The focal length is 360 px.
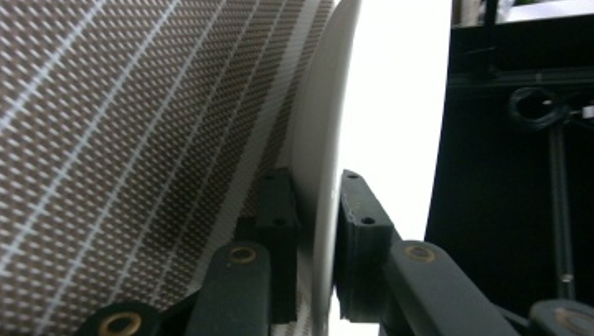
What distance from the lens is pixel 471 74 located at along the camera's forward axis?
1340 millimetres

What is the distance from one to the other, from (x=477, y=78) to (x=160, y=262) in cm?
146.3

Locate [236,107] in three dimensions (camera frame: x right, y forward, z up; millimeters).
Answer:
(-20, 116, 20)

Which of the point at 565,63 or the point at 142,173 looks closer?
the point at 142,173

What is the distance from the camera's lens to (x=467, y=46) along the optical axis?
1.275 m

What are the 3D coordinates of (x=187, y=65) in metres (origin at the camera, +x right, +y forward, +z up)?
(-0.029, 0.094, 0.027)

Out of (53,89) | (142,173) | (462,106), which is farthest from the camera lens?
(462,106)

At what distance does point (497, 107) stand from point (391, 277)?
145.1 cm

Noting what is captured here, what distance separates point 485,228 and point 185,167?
52.13 inches

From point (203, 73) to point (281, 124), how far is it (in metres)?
0.044

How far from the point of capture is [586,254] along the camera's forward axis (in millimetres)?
1092

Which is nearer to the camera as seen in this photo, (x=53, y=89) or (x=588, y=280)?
(x=53, y=89)

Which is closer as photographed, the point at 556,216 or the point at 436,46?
the point at 436,46

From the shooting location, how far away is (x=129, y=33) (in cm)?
7.6

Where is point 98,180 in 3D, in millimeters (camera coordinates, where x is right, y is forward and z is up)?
(-41, 71, -3)

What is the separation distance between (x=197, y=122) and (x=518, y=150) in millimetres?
1403

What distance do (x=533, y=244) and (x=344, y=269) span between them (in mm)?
1325

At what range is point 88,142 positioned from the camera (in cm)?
6.9

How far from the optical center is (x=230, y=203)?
0.109 metres

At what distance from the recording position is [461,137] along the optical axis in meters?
1.348

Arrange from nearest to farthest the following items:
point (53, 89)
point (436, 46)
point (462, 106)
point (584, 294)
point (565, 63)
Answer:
point (53, 89) < point (436, 46) < point (584, 294) < point (565, 63) < point (462, 106)

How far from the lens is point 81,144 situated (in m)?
0.068

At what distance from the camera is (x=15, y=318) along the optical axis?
0.192 ft
